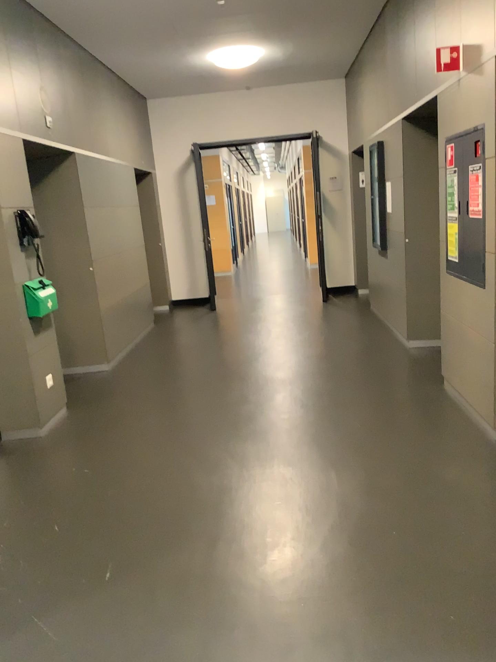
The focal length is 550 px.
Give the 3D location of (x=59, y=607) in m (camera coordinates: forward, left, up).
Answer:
(2.14, 0.74, -1.09)

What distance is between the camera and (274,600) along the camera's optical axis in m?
2.08

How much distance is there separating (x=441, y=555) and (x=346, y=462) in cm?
90

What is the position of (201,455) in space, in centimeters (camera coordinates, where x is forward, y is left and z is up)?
(337, 29, -77)

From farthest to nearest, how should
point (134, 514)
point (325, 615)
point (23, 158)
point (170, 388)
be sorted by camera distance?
point (170, 388) > point (23, 158) > point (134, 514) > point (325, 615)

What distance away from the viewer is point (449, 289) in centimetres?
392

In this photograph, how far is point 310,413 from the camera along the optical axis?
387 cm

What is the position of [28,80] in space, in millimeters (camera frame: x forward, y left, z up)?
(3928, 1580, 1780)

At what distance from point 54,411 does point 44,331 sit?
0.63 meters

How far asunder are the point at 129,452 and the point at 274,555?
57.8 inches

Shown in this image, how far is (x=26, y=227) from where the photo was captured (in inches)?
152

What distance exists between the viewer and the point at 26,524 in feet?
9.07

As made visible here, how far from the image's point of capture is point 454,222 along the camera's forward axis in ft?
11.8

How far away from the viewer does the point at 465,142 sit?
325cm

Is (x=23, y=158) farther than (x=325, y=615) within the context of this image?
Yes

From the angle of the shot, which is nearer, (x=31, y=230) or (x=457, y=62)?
(x=457, y=62)

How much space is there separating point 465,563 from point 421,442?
43.7 inches

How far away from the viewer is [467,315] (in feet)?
11.5

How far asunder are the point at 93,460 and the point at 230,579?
60.1 inches

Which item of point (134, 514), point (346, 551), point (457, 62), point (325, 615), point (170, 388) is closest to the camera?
point (325, 615)

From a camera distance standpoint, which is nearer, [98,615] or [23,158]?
[98,615]

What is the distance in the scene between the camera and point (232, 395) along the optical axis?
437 cm

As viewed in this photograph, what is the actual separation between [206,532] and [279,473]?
25.0 inches
